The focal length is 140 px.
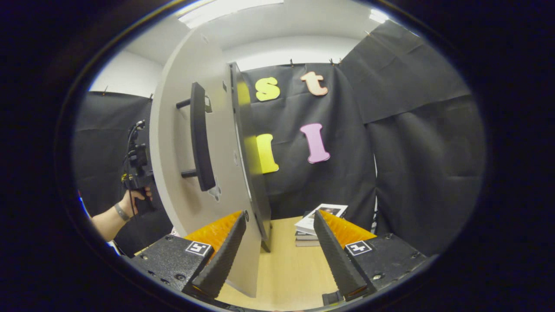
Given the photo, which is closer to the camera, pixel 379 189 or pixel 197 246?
pixel 197 246

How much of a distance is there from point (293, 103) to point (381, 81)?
700mm

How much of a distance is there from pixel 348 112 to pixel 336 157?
0.407 metres

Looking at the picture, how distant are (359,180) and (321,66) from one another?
1.123 meters

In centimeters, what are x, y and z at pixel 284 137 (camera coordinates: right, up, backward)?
(4.4, 18.3, -101.4)

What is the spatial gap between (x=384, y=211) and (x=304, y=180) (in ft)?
2.404

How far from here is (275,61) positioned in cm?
95.8

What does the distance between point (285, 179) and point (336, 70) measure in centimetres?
112.2

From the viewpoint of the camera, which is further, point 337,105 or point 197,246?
point 337,105

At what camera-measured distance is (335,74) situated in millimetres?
884

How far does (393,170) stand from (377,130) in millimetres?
335

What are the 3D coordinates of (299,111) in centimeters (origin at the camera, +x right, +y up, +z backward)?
(15.7, 40.5, -97.5)

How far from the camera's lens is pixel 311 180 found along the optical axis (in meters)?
0.993

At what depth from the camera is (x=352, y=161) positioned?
0.929 meters

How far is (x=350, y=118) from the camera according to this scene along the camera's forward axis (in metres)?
0.907

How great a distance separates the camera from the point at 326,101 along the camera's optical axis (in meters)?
0.924

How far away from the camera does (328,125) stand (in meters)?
0.940

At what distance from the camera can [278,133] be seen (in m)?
1.017

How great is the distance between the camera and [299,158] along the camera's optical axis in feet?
3.282

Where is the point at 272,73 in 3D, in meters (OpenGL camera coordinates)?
(-0.050, 0.840, -0.980)

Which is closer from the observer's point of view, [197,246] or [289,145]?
[197,246]
